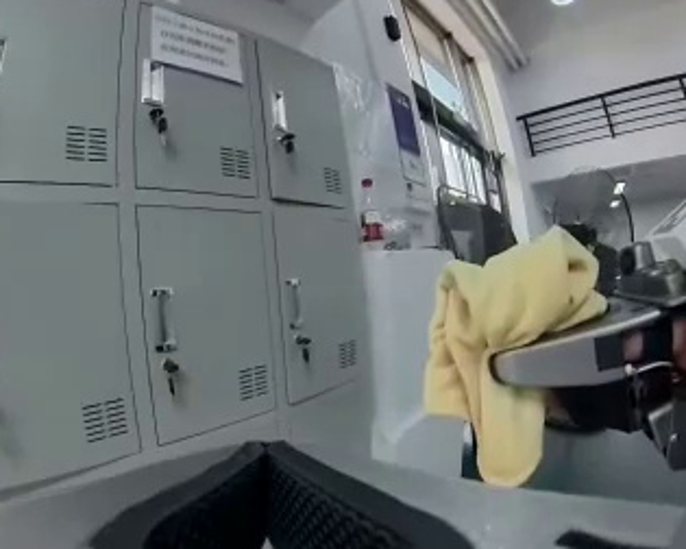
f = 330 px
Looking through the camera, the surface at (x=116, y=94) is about 45.2 cm away.
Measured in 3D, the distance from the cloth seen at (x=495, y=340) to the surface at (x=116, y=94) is 65.6 cm.
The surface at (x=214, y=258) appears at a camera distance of 58.6 cm.
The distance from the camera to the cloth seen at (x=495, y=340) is 19.6 cm.
